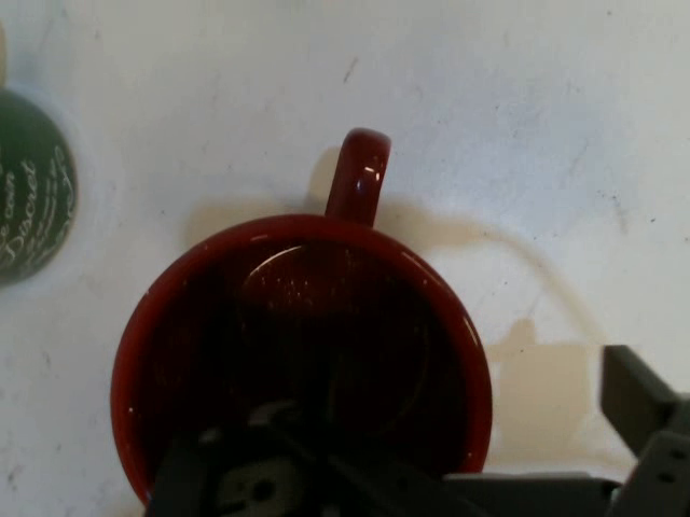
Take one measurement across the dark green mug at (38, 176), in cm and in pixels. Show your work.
Actual span ≈ 5.9 cm
Endpoints: (38, 109), (38, 270)
Span in pixels = 270 - 109 = 161 px
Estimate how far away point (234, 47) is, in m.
0.25
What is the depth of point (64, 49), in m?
0.25
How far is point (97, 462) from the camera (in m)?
0.26
